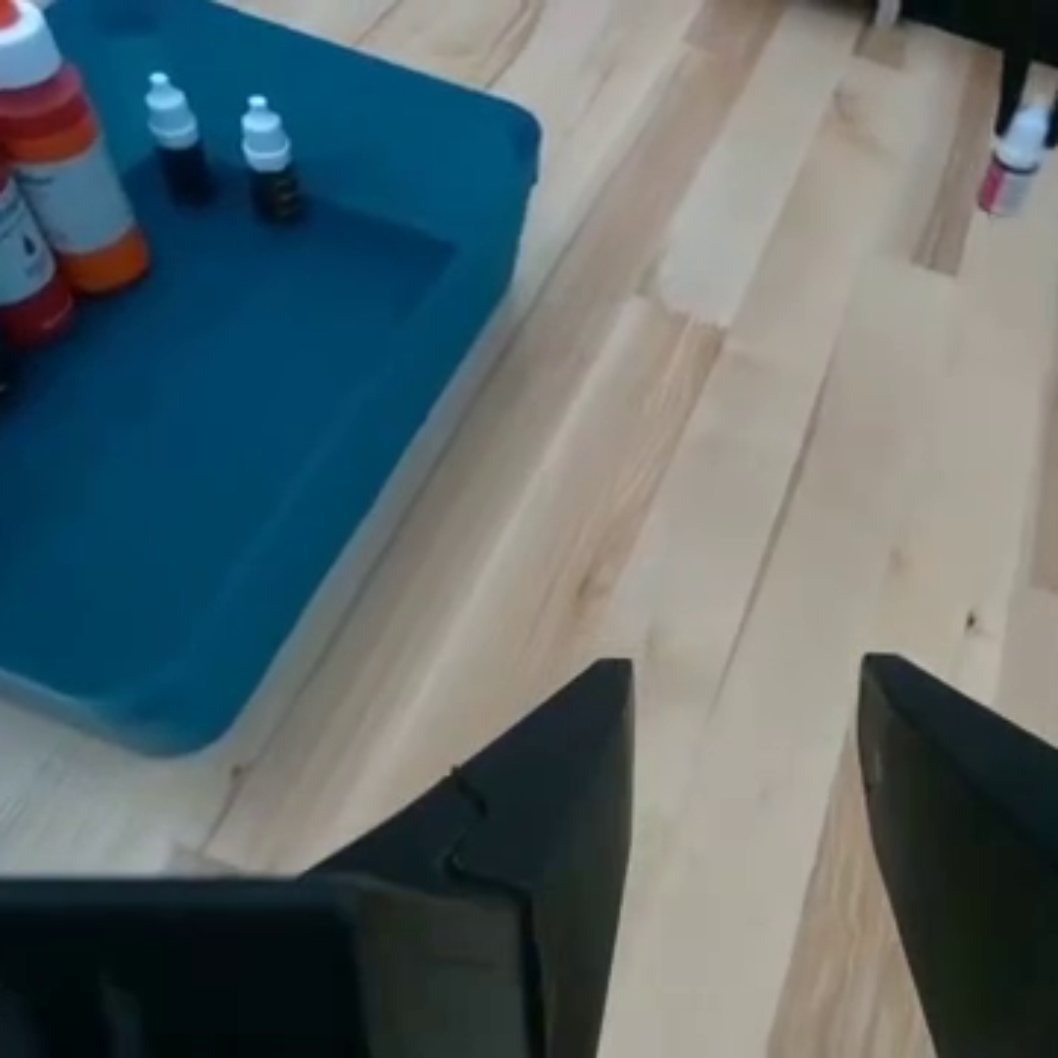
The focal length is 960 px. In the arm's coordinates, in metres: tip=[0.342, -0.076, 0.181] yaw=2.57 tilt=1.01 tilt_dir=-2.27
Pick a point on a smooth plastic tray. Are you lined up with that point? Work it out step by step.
Smooth plastic tray: at (148, 501)
Going straight down, the gripper lands at: (570, 1016)
Error right in the image ≈ -0.152 m
Error up in the image ≈ 0.149 m
Image right, in the arm's axes = (cos(yaw), sin(yaw)) = (cos(2.57), sin(2.57)) = (-0.841, 0.541)
Image up, in the arm's axes = (-sin(yaw), cos(yaw)) = (-0.541, -0.841)
Move = error right * image right + error up * image up = -0.152 * (-0.841, 0.541) + 0.149 * (-0.541, -0.841) = (0.047, -0.208) m
Goal = tip + move = (0.342, -0.076) + (0.047, -0.208) = (0.389, -0.284) m
Length of the move = sqrt(0.047^2 + (-0.208)^2) = 0.213 m
Lined up (within 0.02 m)? 0.213 >= 0.02, so no
